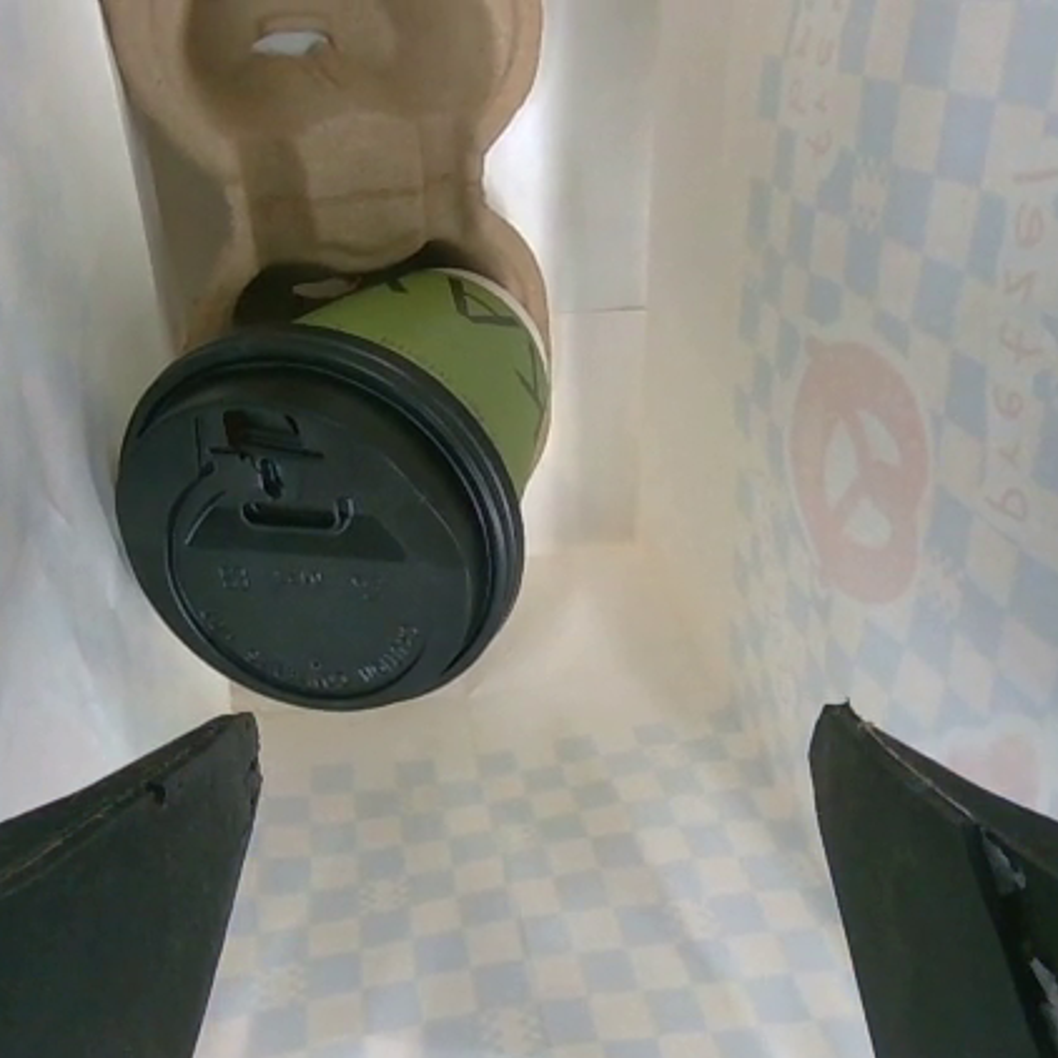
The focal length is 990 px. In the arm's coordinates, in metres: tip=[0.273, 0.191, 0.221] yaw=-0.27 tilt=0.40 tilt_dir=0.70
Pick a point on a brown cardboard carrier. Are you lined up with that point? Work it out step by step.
Brown cardboard carrier: pixel (319, 131)
Where the gripper would land: (475, 563)
Offset right in the image: about -0.019 m
Offset up in the image: about 0.068 m
Image right, in the arm's axes = (cos(yaw), sin(yaw)) = (cos(-0.27), sin(-0.27)) = (0.964, -0.267)
Image up, in the arm's axes = (-sin(yaw), cos(yaw)) = (0.267, 0.964)
Move = offset right * image right + offset up * image up = -0.019 * (0.964, -0.267) + 0.068 * (0.267, 0.964) = (0.000, 0.071) m
Goal = tip + move = (0.273, 0.191) + (0.000, 0.071) = (0.273, 0.262) m
Distance to move = sqrt(0.000^2 + 0.071^2) = 0.071 m
Lined up (within 0.02 m)? 0.071 >= 0.02, so no
